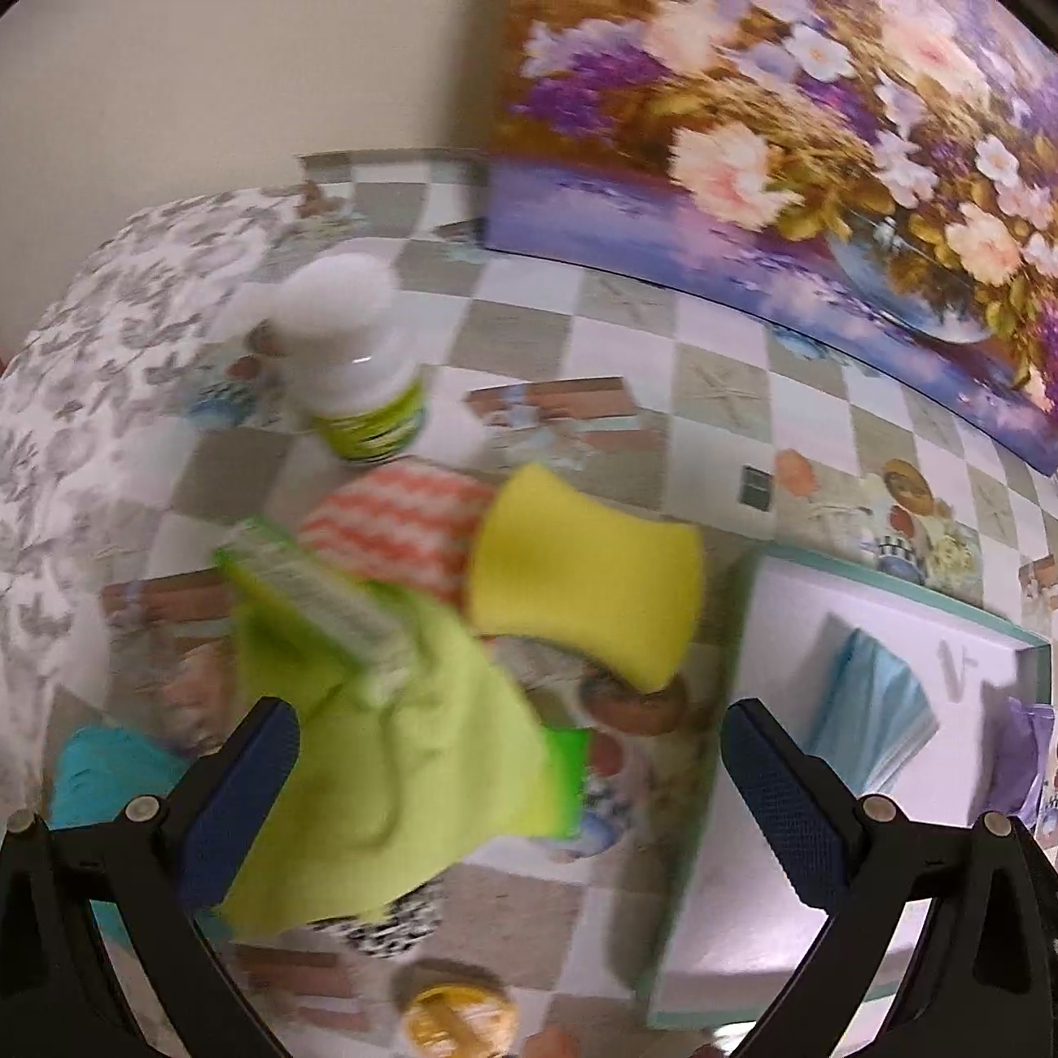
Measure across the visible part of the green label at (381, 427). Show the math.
Physical size ≈ 4.7 cm
Edge pixels: (330, 446), (424, 412)
Size in pixels = √((424 - 330)² + (446 - 412)²) = 100 px
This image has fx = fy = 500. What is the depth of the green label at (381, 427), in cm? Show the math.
Depth = focal length · physical size / size in pixels = 500 · 4.7 / 100 = 23.5 cm
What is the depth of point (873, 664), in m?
0.194
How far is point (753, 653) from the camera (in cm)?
22.0
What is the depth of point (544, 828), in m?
0.177
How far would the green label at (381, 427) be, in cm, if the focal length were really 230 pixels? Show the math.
Depth = focal length · physical size / size in pixels = 230 · 4.7 / 100 = 10.8 cm
